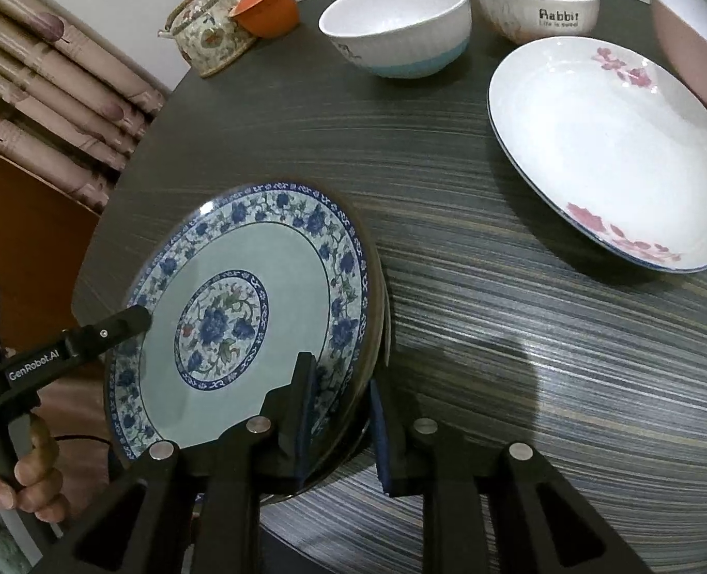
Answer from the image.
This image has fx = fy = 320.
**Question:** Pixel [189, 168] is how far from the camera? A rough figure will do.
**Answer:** 28 centimeters.

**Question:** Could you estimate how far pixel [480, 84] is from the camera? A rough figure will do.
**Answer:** 18 centimeters.

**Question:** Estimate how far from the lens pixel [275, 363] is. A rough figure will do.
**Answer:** 14 centimeters.

